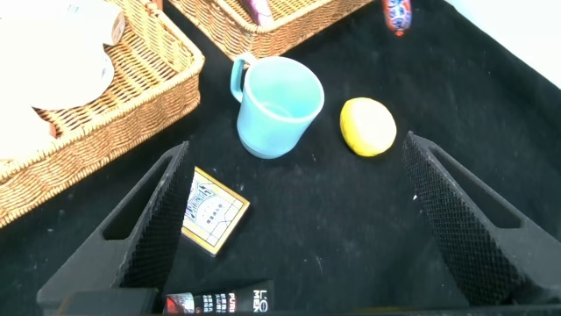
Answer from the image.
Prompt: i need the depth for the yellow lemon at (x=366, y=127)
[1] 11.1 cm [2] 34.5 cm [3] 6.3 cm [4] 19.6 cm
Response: 2

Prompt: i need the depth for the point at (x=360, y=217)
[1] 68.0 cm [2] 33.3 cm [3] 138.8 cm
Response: 2

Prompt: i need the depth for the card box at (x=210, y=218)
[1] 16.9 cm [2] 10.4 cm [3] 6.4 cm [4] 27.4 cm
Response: 4

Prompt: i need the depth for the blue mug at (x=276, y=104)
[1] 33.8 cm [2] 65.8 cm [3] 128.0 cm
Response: 1

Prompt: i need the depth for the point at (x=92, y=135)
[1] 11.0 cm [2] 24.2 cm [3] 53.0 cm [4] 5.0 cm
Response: 2

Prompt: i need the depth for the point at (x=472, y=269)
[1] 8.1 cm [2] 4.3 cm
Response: 1

